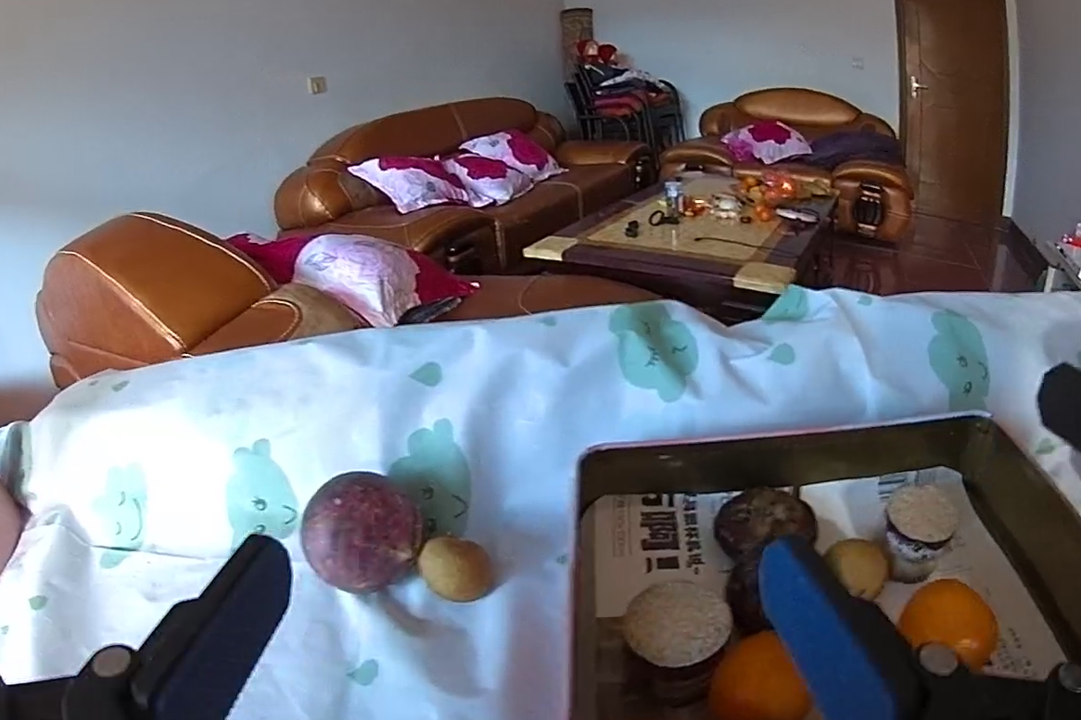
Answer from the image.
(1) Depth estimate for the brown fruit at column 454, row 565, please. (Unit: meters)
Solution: Looks like 0.208 meters.
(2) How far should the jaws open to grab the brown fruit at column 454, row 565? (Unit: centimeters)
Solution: About 2.9 centimeters, judging by the image.
